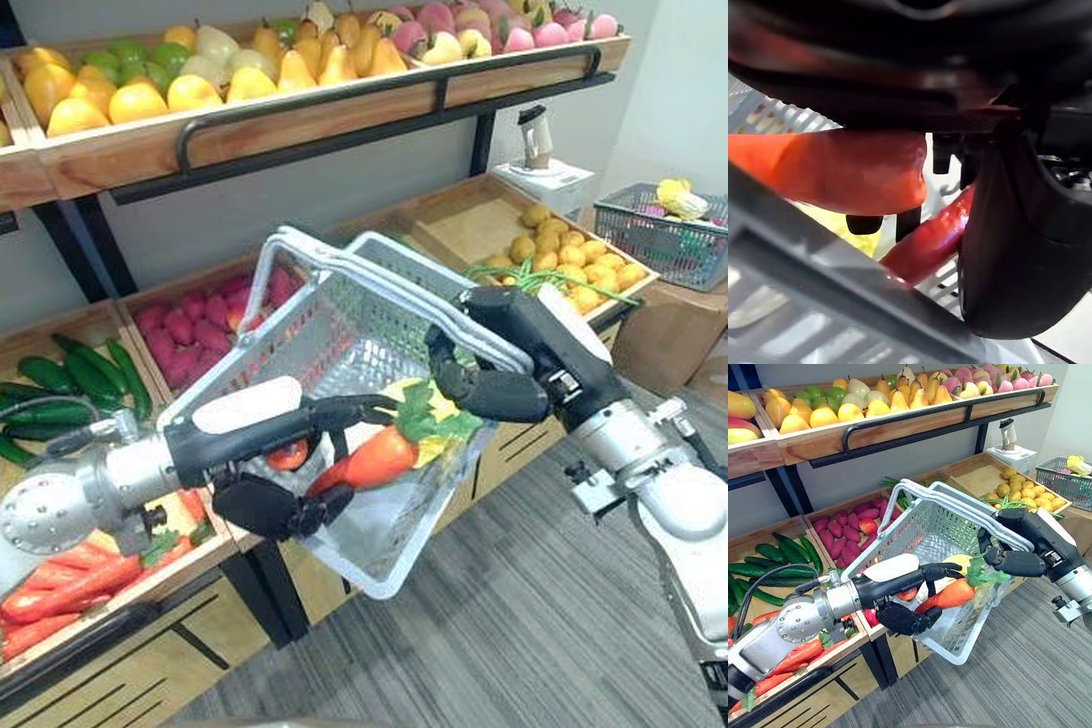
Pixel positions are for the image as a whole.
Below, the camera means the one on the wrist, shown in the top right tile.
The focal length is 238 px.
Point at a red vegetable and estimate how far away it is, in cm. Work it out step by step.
Location: (928, 241)
Opposite edges: (924, 221), (952, 255)
Apparent span = √((952 − 924)² + (255 − 221)²) = 44 px
True span ≈ 2.3 cm
Depth = focal length × true span / apparent span = 238 × 2.3 / 44 = 12.4 cm
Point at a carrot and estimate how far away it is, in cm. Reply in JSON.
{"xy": [848, 169], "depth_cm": 8.6}
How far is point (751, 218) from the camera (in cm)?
6.1
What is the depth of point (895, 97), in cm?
5.5
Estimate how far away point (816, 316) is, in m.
0.084
